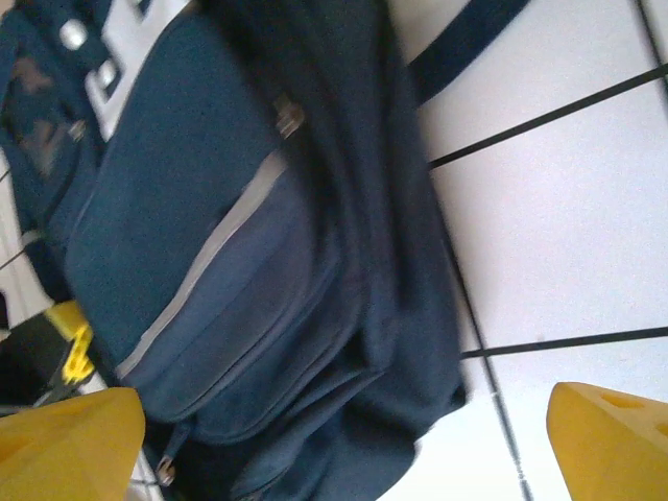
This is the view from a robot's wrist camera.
the spot at (214, 398) camera distance = 249 mm
the spot at (363, 242) camera distance = 180 mm
the spot at (34, 177) camera distance = 352 mm
the spot at (479, 434) camera distance = 219 mm
the spot at (290, 371) camera distance = 206 mm
